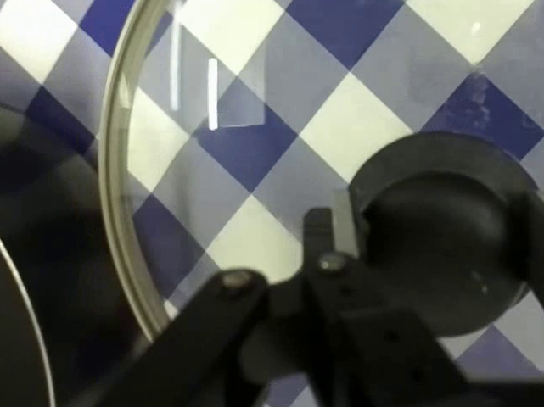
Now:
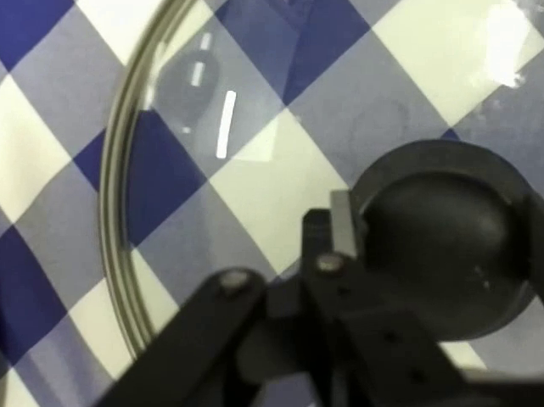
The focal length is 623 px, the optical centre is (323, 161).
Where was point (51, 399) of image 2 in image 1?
hidden
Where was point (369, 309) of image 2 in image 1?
on the gripper
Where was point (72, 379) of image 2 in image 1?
hidden
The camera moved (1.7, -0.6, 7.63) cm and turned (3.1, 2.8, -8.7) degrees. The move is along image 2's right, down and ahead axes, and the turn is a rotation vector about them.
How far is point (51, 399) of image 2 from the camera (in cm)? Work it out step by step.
Match in image 1: hidden, so can't triangulate
Estimated depth ≈ 25.6 cm
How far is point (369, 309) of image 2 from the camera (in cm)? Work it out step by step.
Match in image 1: it moves with the camera, so can't triangulate
Estimated depth ≈ 10.5 cm
